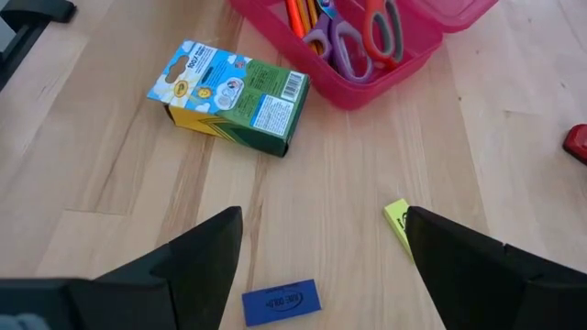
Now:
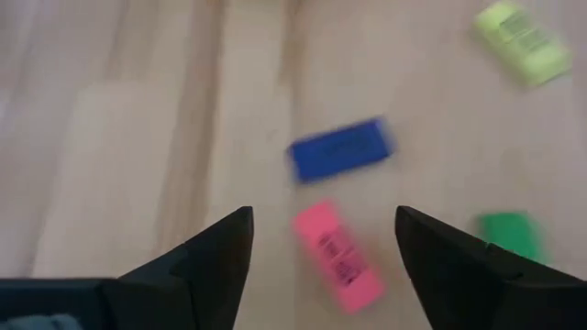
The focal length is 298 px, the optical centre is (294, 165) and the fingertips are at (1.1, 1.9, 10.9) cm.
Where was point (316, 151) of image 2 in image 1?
[261, 300]
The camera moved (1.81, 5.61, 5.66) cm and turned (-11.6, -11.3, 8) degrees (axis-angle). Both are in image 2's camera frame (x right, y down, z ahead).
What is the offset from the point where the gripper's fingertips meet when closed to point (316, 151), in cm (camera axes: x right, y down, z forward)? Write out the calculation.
Match in image 1: (261, 300)
Lens distortion: small
With the camera's turn undone = (261, 300) rotated by (11.6, 11.3, -8) degrees = (334, 232)
Parallax in y = 232 - 151 = 81 px
Pixels from centre = 232 - 165 = 67 px
Depth = (focal length · move down - pixels from centre · move ahead) / parallax = (298 · 5.61 - 67 · 5.66) / 81 = (1671.78 - 379.22) / 81 = 1292.56 / 81 = 16.0 cm
Right of the camera = (x - centre x) · depth / focal length = (316 - 294) · 16.0 / 298 = 1.2 cm
Down from the camera = (y - centre y) · depth / focal length = (151 - 165) · 16.0 / 298 = -0.8 cm
From the fingertips = (right, down, depth) - fingertips = (1.2, -0.8, 16.0) - (1.1, 1.9, 10.9) = (0.1, -2.7, 5.1) cm
Is that point where the fingertips would close? no
